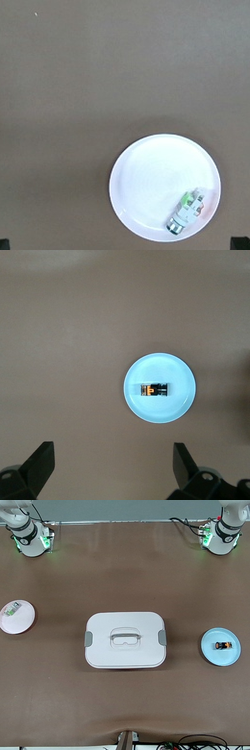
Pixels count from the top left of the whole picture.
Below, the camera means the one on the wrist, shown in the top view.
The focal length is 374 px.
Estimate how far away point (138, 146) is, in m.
0.619
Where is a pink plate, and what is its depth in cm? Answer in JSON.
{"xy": [143, 185], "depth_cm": 62.9}
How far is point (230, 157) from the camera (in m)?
0.624
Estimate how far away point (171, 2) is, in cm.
59.9
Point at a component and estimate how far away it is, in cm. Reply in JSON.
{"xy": [188, 211], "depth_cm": 60.6}
